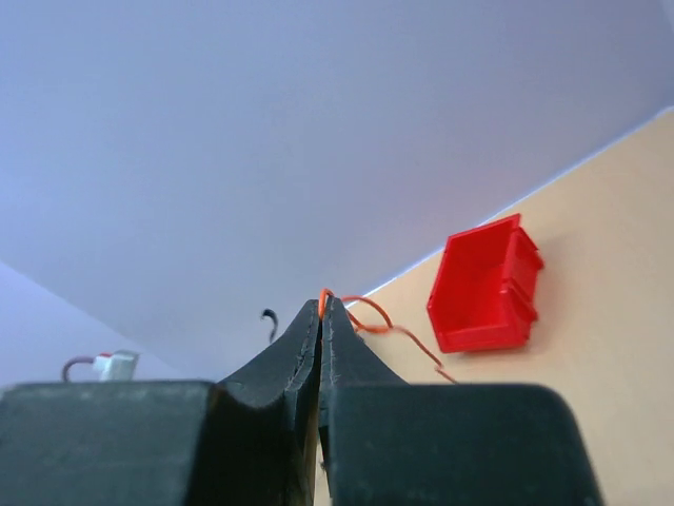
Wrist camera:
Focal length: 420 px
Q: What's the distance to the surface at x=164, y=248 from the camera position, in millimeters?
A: roughly 850 millimeters
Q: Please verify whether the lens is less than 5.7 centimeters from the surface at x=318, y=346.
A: nope
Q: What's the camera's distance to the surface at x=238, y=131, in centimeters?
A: roughly 68.7 centimeters
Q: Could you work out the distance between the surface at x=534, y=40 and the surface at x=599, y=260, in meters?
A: roughly 0.317 meters
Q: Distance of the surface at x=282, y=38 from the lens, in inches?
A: roughly 23.5 inches
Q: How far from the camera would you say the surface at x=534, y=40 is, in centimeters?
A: roughly 57.3 centimeters
